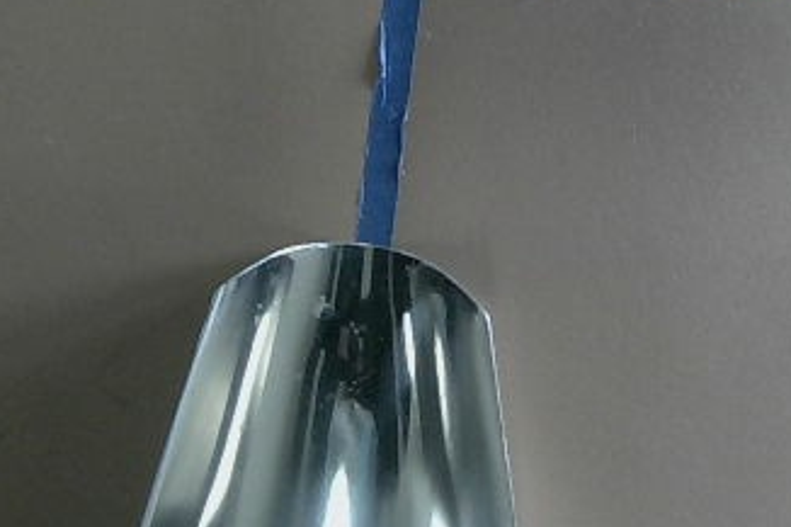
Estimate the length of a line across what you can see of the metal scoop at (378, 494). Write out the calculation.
Real span ≈ 8.9 cm
Edges: (154, 494), (510, 494)
Apparent span = 510 − 154 = 356 px
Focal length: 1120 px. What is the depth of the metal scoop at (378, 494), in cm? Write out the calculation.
Depth = focal length × real span ÷ apparent span = 1120 × 8.9 ÷ 356 = 28.0 cm
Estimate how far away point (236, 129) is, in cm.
30.3
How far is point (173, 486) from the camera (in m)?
0.276
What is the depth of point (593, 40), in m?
0.309
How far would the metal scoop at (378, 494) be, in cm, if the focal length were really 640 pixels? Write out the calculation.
Depth = focal length × real span ÷ apparent span = 640 × 8.9 ÷ 356 = 16.0 cm
